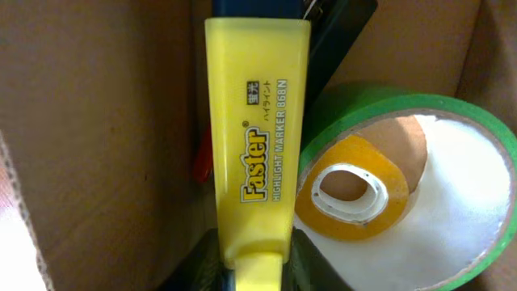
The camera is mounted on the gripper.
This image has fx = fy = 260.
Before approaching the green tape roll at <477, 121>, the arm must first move 7.2cm to the right and 4.3cm up.
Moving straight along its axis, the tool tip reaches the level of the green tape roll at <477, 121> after 0.9cm.
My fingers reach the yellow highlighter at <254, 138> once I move 0.0cm to the left, 4.5cm up and 1.1cm back.
